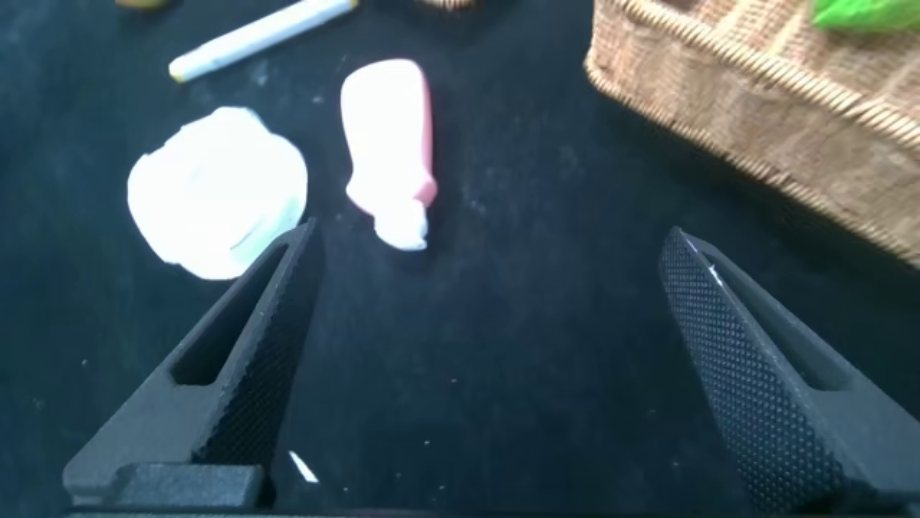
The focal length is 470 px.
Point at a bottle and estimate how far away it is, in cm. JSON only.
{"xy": [391, 189], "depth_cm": 25.6}
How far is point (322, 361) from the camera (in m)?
0.259
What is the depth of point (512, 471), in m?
0.219
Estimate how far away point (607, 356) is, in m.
0.228
